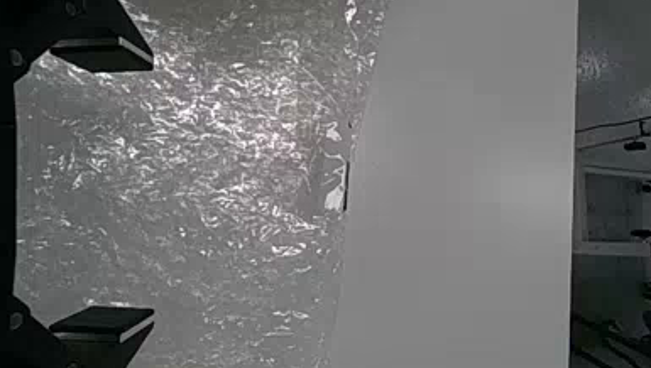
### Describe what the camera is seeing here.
Two dark gripper fingers reach in from the left over a crinkled, shiny surface that looks like plastic film. Beside it is a smooth, plain grey surface, and a darker background with some cables or equipment shows along the right edge.

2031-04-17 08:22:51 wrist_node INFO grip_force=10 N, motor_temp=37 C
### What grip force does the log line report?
10 N

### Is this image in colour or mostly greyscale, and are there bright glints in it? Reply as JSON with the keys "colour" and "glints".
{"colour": "mostly greyscale", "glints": true}

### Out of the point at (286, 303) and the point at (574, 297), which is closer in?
point at (286, 303)

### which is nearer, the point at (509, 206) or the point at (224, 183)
point at (224, 183)

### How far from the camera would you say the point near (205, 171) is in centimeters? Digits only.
19

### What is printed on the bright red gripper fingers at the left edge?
The gripper fingers at the left edge are black, not red, and no printing can be seen on them.

